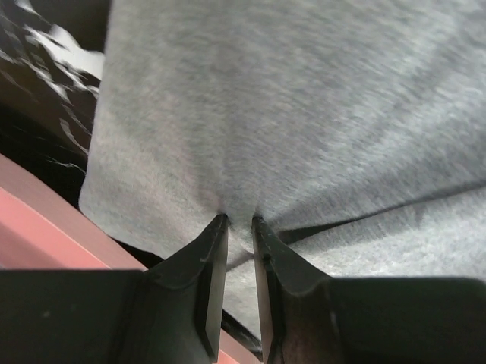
left or right the cloth at pixel 288,106 = Right.
